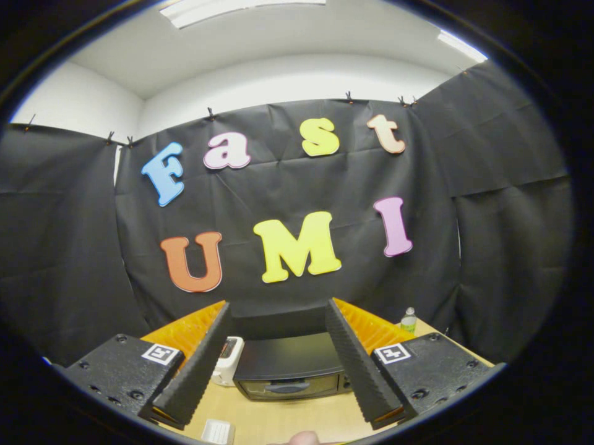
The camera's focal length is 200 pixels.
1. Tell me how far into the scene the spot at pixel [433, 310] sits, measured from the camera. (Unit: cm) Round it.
87 cm
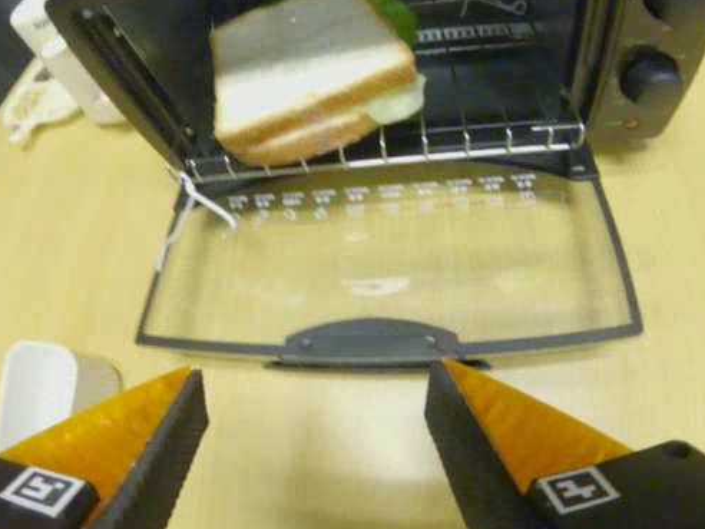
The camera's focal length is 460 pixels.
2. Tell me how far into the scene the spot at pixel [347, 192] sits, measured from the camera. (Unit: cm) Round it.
31 cm
